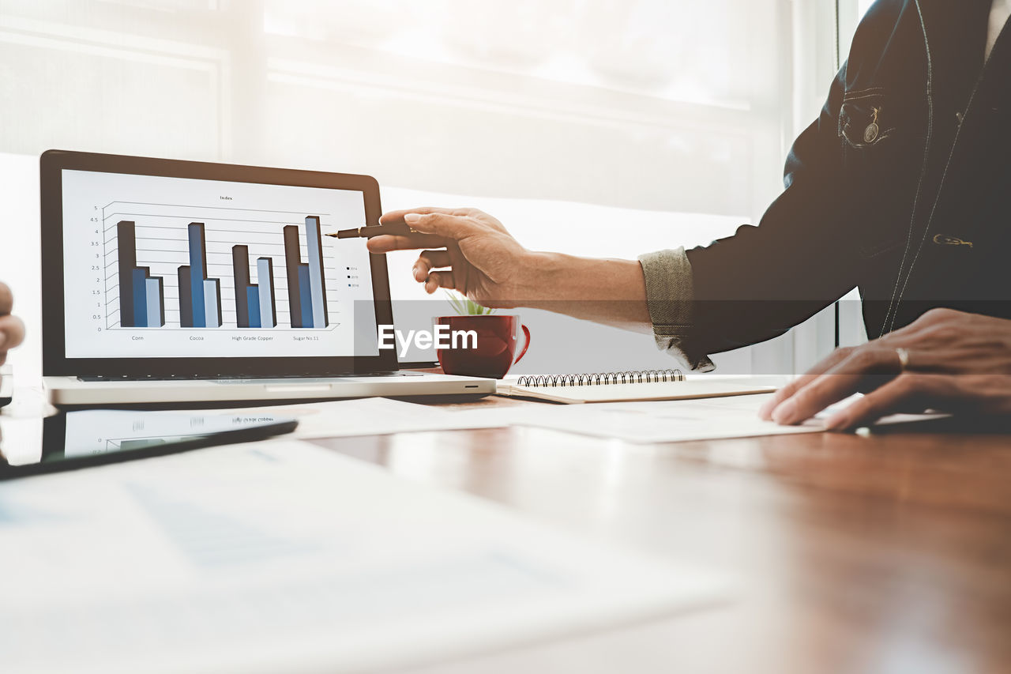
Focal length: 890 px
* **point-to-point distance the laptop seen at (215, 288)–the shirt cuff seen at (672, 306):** 416 millimetres
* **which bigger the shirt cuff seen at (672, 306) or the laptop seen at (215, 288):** the laptop
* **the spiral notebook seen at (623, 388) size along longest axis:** 228 millimetres
